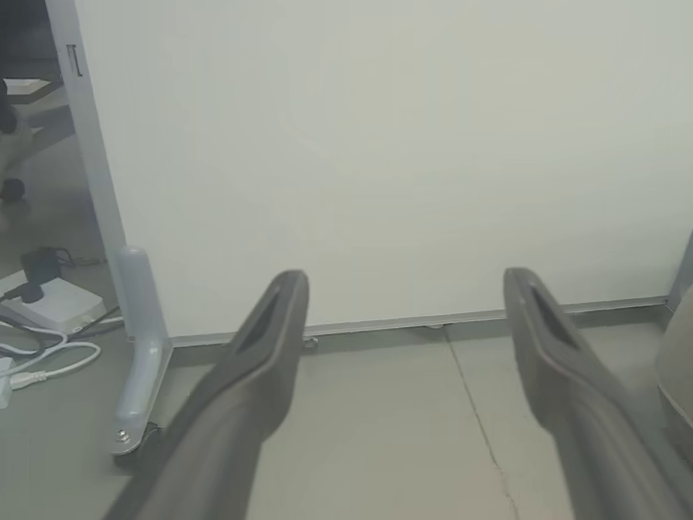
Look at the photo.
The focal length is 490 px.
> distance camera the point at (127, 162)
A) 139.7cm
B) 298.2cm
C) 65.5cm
C
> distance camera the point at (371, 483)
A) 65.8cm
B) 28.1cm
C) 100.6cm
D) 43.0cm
A
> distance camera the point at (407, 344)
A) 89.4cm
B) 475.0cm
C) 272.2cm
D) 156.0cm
A
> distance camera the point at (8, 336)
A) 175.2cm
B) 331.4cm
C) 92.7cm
C
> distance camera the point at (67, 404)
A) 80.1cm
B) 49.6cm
A
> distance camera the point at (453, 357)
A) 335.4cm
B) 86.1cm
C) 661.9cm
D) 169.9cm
B
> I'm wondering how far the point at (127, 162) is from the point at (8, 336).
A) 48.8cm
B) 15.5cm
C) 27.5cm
A
